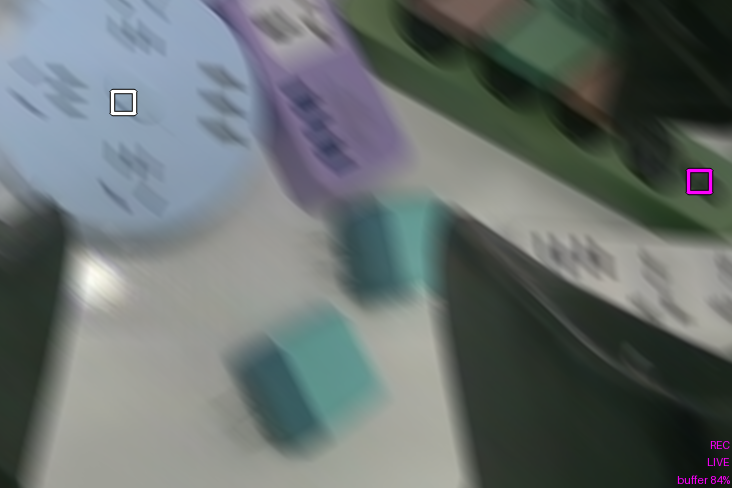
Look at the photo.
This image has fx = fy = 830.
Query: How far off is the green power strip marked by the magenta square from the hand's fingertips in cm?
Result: 35.1cm
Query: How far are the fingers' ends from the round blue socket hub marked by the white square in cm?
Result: 18.6cm
